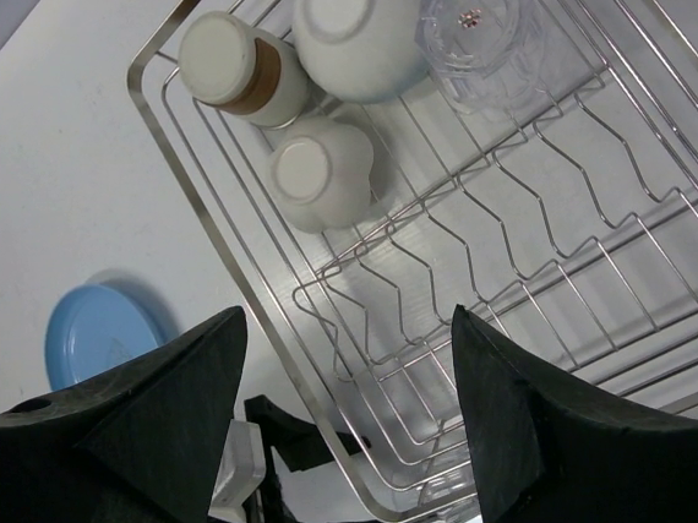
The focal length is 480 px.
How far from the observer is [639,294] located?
34.5cm

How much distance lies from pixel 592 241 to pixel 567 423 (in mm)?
331

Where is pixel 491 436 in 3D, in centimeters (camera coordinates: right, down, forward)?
(3.0, 3.7, 10.0)

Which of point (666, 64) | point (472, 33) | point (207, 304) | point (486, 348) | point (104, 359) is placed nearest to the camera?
point (486, 348)

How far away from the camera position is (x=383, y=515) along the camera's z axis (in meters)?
0.33

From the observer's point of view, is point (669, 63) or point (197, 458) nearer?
point (197, 458)

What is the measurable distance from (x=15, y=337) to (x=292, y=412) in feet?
1.46

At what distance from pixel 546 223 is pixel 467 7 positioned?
0.17 metres

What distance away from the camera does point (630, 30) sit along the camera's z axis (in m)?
0.33

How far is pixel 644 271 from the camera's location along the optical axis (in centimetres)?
34.2

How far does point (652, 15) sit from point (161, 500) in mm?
405

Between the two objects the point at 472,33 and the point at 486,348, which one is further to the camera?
the point at 472,33

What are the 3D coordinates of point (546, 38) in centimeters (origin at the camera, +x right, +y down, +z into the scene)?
(14.9, -16.8, 35.4)

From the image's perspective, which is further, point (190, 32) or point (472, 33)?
point (190, 32)

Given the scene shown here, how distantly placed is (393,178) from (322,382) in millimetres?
206

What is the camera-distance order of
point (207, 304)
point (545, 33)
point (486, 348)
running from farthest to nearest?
point (207, 304) > point (545, 33) > point (486, 348)

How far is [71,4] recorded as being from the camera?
0.56m

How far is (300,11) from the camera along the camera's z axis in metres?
0.35

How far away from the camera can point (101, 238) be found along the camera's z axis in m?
0.58

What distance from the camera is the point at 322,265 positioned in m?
0.46

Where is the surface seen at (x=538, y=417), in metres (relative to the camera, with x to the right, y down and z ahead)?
(0.029, 0.024, 0.073)

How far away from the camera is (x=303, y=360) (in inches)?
18.75

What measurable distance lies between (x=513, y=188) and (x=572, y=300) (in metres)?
0.10
